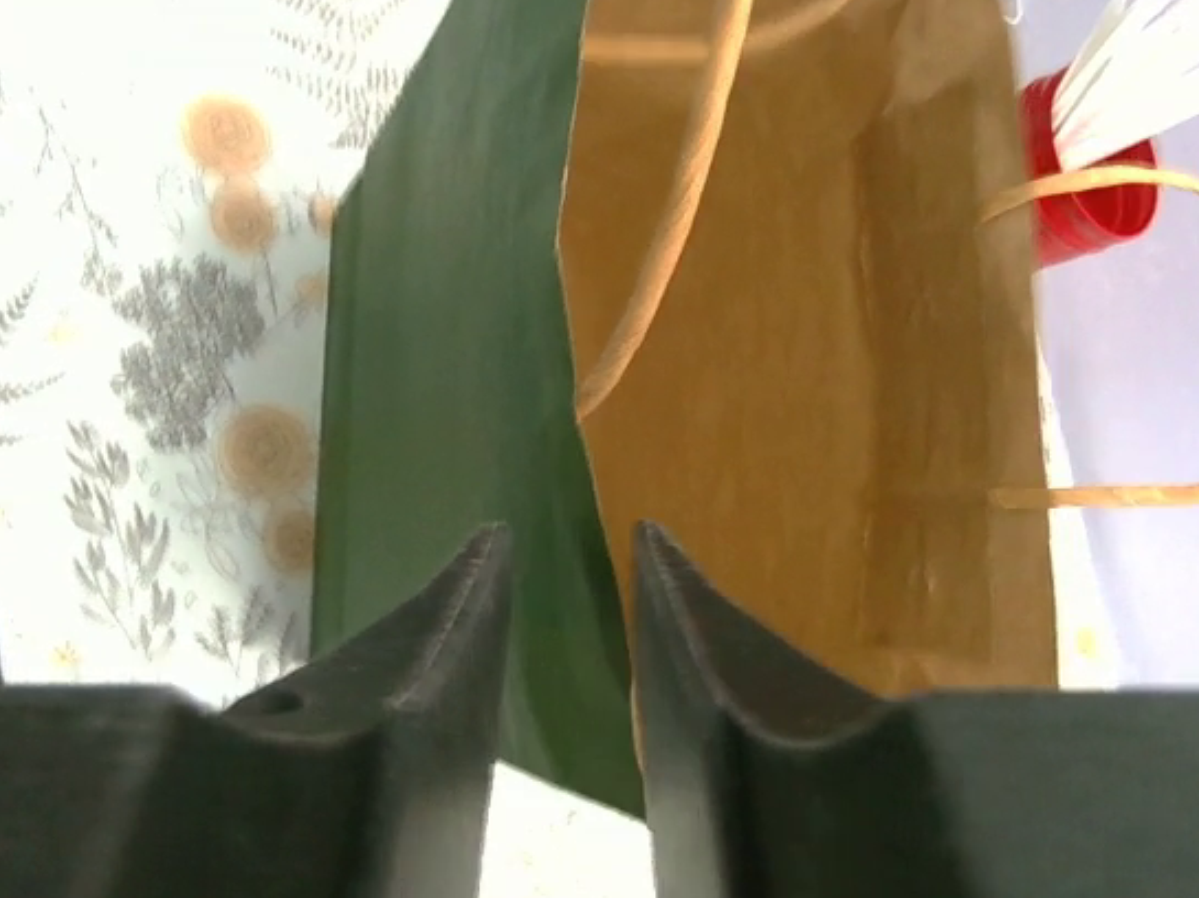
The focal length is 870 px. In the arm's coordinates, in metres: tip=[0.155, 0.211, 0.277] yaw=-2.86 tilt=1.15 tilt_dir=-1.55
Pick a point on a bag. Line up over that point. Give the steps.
Bag: pixel (819, 410)
Going straight down, the gripper lands at: (279, 584)
Error right in the image ≈ 0.142 m
Error up in the image ≈ 0.057 m
Image right, in the arm's axes = (cos(yaw), sin(yaw)) = (cos(-2.86), sin(-2.86)) = (-0.961, -0.278)
Image up, in the arm's axes = (-sin(yaw), cos(yaw)) = (0.278, -0.961)
Move = error right · image right + error up · image up = 0.142 · (-0.961, -0.278) + 0.057 · (0.278, -0.961) = (-0.121, -0.094) m
New position = tip + move = (0.155, 0.211) + (-0.121, -0.094) = (0.034, 0.117) m
Distance to move = √((-0.121)² + (-0.094)²) = 0.153 m
Lined up to begin with (within 0.02 m)? 0.153 ≥ 0.02, so no
